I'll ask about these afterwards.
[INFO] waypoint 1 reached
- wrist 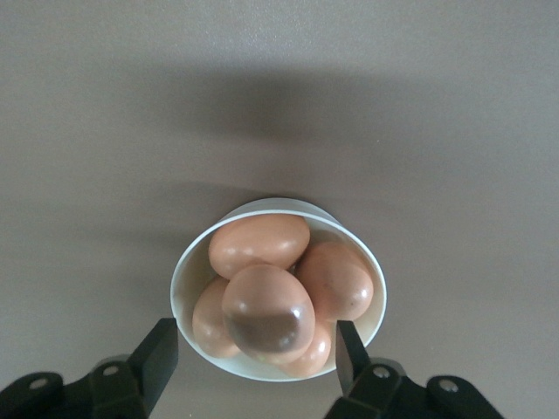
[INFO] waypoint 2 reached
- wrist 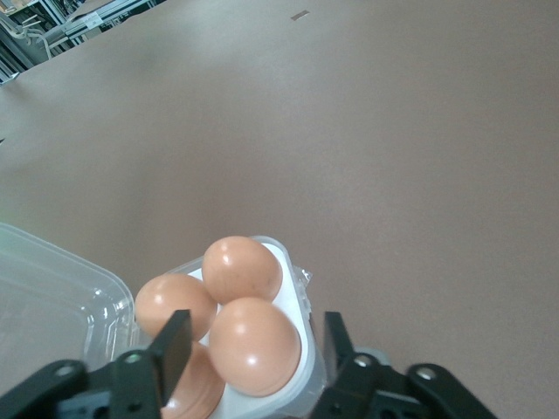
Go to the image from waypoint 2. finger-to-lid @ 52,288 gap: 13 cm.
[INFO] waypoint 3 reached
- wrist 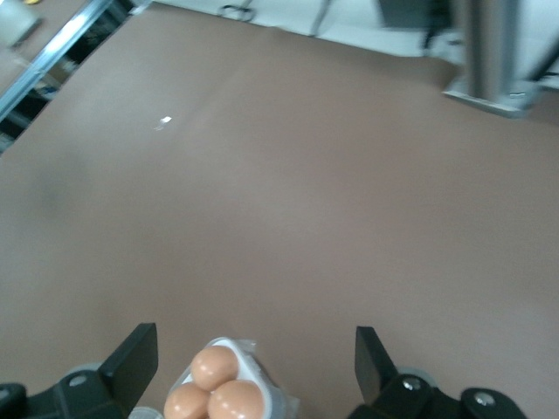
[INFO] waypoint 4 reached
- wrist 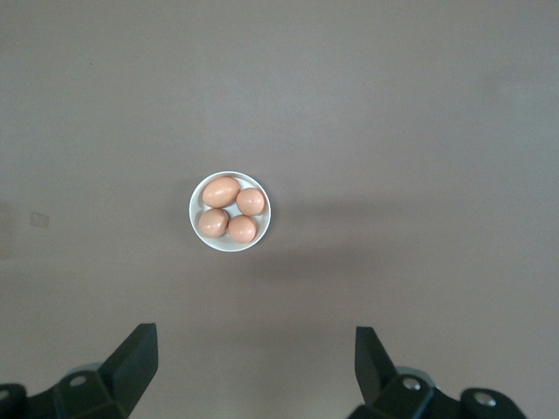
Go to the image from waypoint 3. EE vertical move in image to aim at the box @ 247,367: Down.
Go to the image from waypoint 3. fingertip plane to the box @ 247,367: 15 cm.
